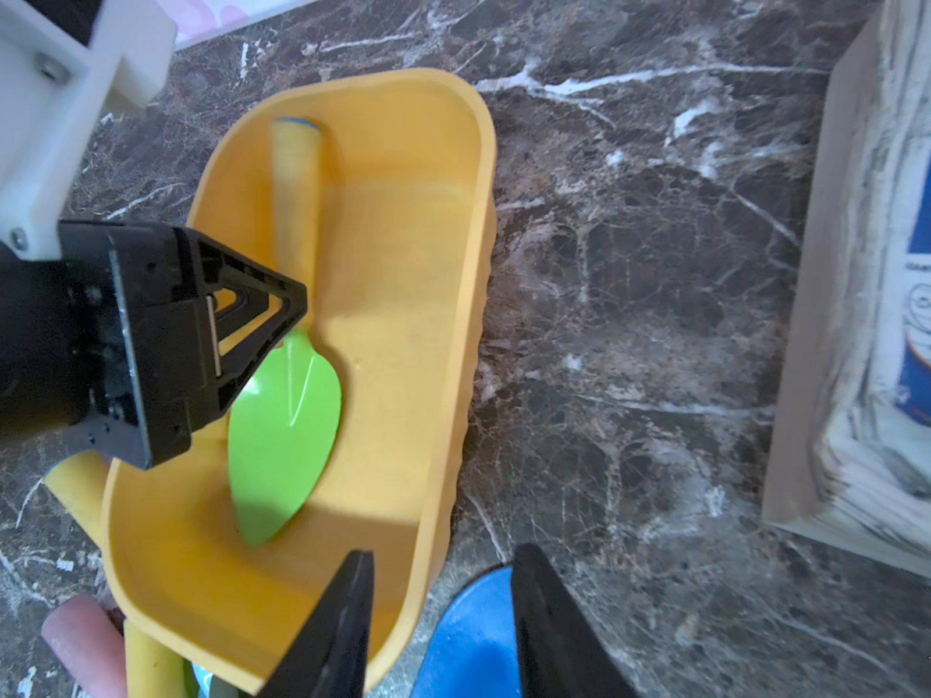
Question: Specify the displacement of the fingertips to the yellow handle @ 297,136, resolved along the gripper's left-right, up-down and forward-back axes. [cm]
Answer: Left by 8 cm; up by 9 cm; forward by 18 cm.

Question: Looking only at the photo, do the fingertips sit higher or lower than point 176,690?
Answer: Higher.

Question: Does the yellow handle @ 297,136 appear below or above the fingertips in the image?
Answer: Above.

